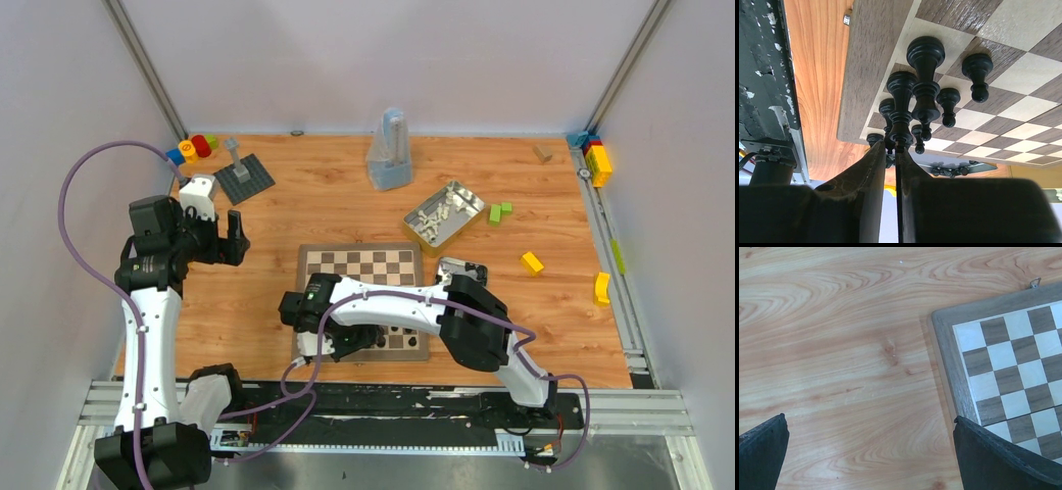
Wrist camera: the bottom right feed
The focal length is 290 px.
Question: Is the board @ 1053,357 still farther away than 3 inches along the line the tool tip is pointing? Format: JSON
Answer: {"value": true}

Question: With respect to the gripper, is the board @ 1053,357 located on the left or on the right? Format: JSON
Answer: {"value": "right"}

